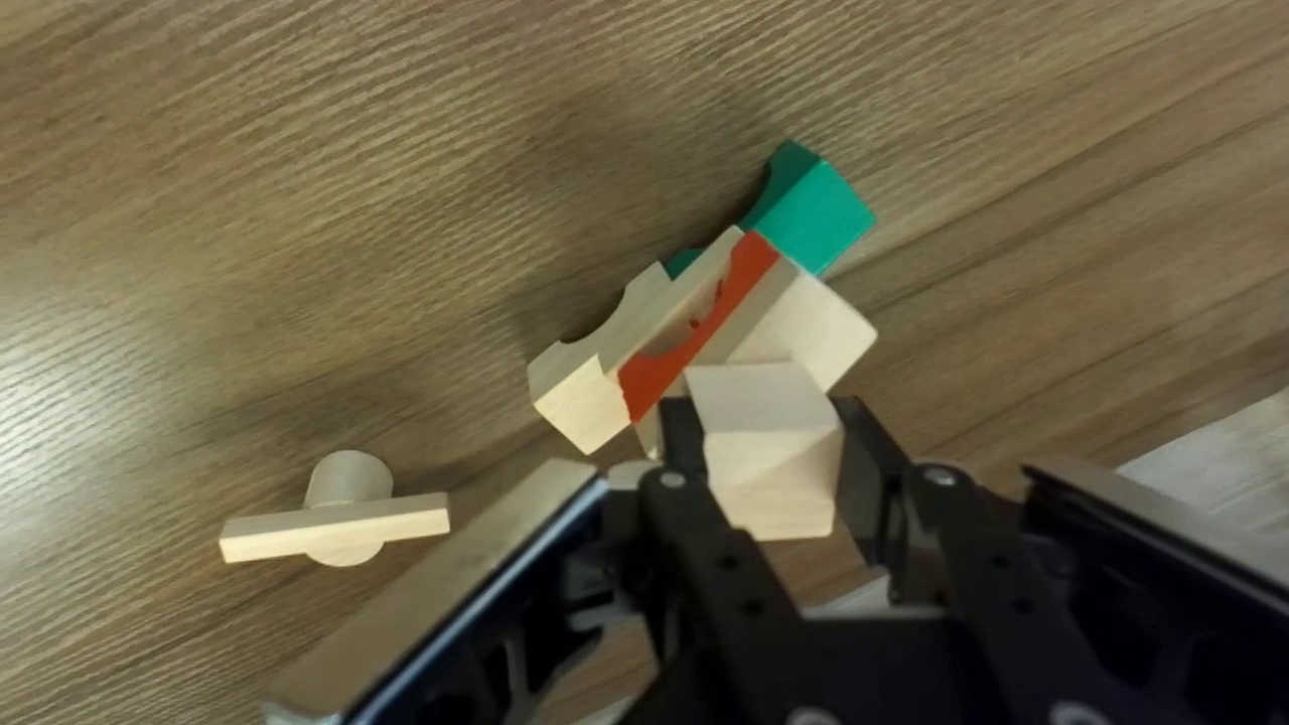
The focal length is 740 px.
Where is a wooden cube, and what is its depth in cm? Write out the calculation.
Position in the image: (764, 403)
Edges: (754, 363), (796, 538)
Size in the image = sqrt((796 - 754)**2 + (538 - 363)**2) = 180 px
True size ~ 4.2 cm
Depth = focal length * true size / size in the image = 740 * 4.2 / 180 = 17.3 cm
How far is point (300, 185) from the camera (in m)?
0.23
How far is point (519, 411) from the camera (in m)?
0.28
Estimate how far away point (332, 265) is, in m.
0.24
